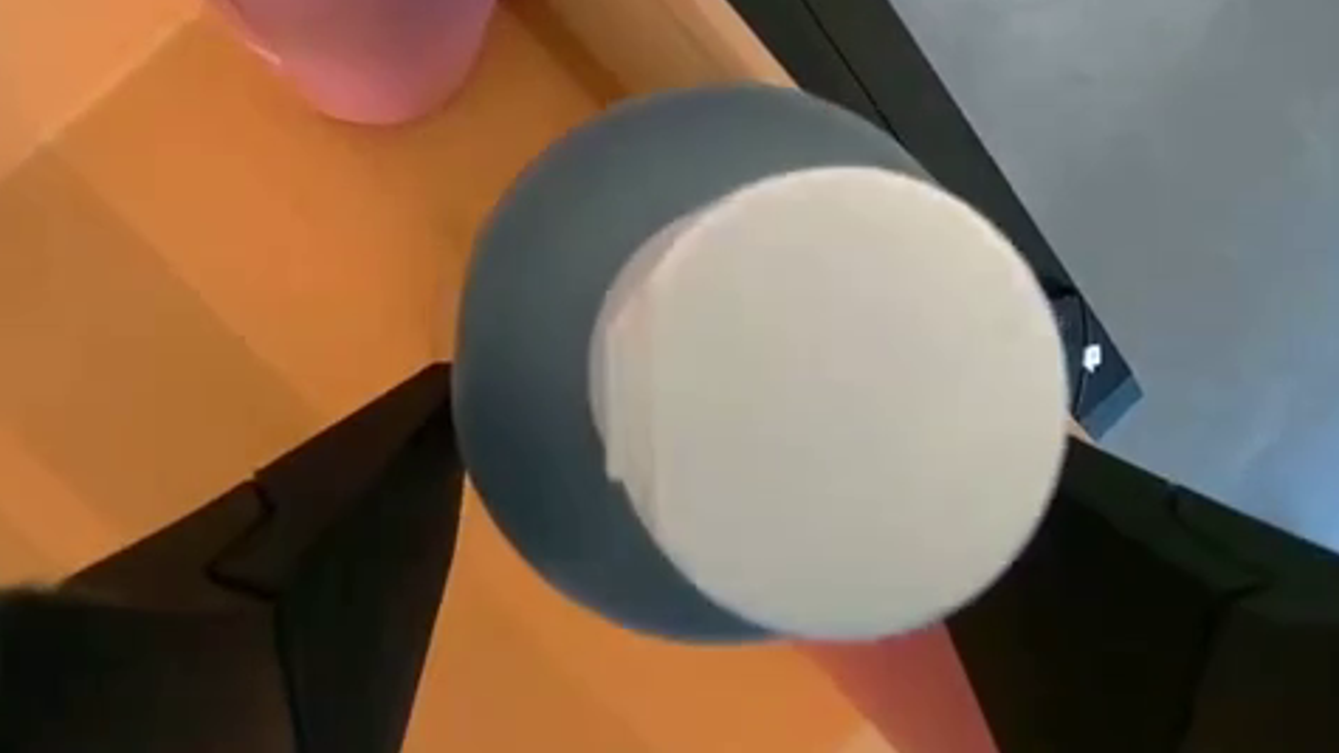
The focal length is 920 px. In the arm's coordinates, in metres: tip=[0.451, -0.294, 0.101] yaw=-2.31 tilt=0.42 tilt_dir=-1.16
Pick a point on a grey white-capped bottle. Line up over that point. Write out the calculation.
Grey white-capped bottle: at (818, 399)
Going straight down, the gripper lands at: (689, 405)
Offset right in the picture ≈ -0.006 m (measured parallel to the ground, though from here the point appears right of the landing spot)
Offset up in the picture ≈ 0.008 m
Picture right, in the arm's axes = (cos(yaw), sin(yaw)) = (cos(-2.31), sin(-2.31)) = (-0.674, -0.739)
Picture up, in the arm's axes = (-sin(yaw), cos(yaw)) = (0.739, -0.674)
Move = offset right * picture right + offset up * picture up = -0.006 * (-0.674, -0.739) + 0.008 * (0.739, -0.674) = (0.010, -0.001) m
New position = tip + move = (0.451, -0.294) + (0.010, -0.001) = (0.461, -0.295) m
Distance to move = sqrt(0.010^2 + (-0.001)^2) = 0.010 m
Lined up to begin with (within 0.02 m)? 0.010 < 0.02, so yes
